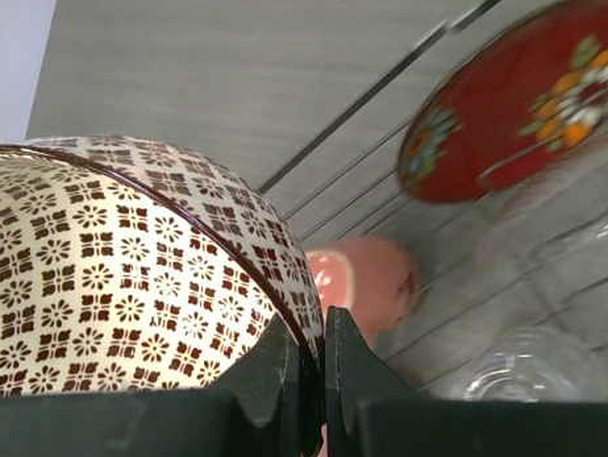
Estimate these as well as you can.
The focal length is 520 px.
How far from the camera would you say pixel (94, 116) is, in mm? Leave out the unit.
=> 616
How far from the camera would you say pixel (549, 28) is, in mm? Leave out the unit.
=> 240
How far from the camera would you say pixel (67, 109) is, in mm? Leave out the unit.
=> 646
How far from the camera would you say pixel (484, 219) is, in mm? Leave out the unit.
=> 369
How far from the camera would you say pixel (271, 71) is, in mm? Leave out the unit.
=> 486
